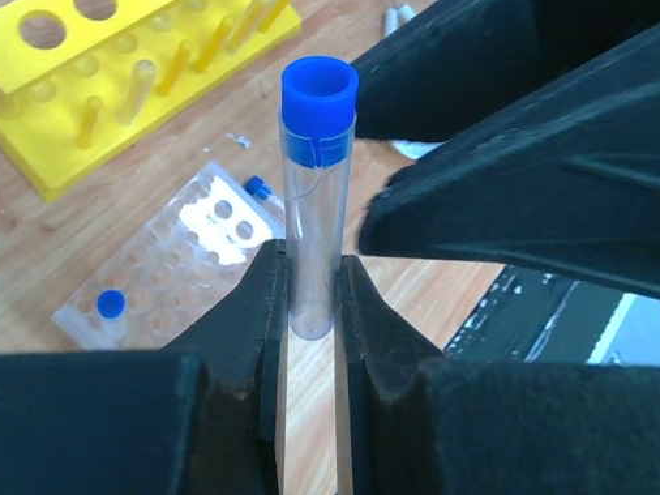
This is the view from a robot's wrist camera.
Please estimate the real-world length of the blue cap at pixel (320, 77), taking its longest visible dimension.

1.8 cm.

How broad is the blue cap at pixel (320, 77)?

1.2 cm.

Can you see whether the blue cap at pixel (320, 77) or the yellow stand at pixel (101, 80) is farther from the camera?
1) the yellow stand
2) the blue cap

1

